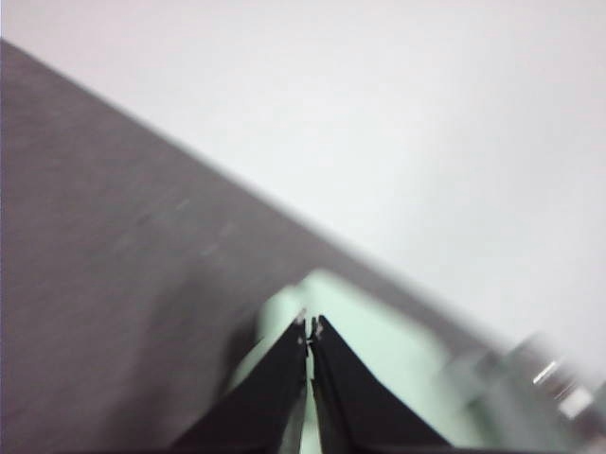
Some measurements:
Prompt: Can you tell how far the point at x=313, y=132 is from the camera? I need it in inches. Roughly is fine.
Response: 28 inches

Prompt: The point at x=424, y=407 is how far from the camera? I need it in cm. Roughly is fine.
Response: 28 centimeters

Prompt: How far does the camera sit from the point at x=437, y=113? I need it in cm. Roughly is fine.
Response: 72 centimeters

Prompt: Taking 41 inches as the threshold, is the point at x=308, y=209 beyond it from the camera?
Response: nope

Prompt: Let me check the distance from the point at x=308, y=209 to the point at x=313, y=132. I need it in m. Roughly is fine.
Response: 0.13 meters

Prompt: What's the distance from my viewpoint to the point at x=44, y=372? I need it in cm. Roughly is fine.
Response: 24 centimeters

